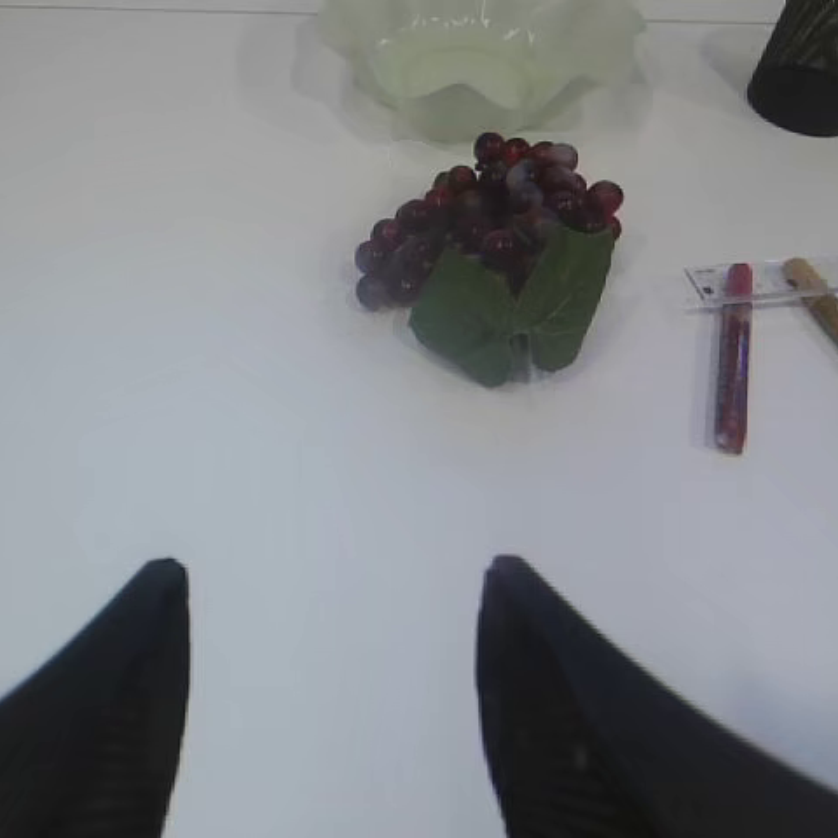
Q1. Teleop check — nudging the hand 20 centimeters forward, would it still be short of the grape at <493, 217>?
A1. Yep.

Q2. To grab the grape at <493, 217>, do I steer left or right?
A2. right

